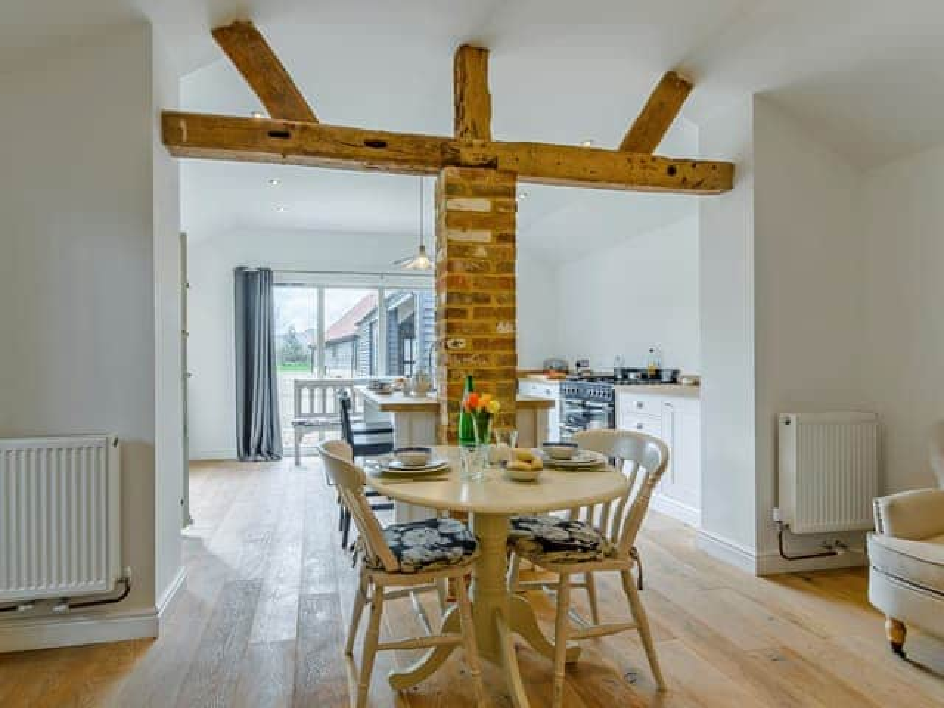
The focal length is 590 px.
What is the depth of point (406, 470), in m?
2.01
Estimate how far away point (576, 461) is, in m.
2.13
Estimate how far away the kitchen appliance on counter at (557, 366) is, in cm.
712.9
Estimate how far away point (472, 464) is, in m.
1.98
